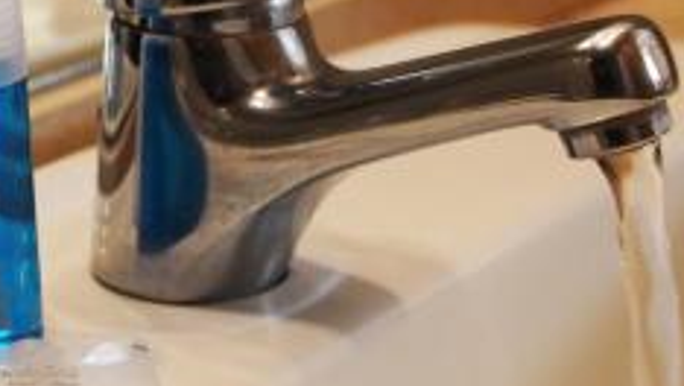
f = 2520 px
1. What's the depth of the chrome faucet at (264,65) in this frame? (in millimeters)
Along the camera's viewing axis, the chrome faucet at (264,65) is 577 millimeters out.
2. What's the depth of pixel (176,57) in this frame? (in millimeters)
Along the camera's viewing axis, pixel (176,57) is 581 millimeters out.
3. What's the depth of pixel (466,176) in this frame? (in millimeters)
Along the camera's viewing axis, pixel (466,176) is 676 millimeters out.
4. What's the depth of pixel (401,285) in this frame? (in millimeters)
Along the camera's viewing axis, pixel (401,285) is 613 millimeters out.
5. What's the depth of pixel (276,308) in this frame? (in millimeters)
Along the camera's viewing axis, pixel (276,308) is 605 millimeters out.
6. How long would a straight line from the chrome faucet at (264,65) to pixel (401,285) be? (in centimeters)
The actual distance between the chrome faucet at (264,65) and pixel (401,285) is close to 7.4 centimeters.
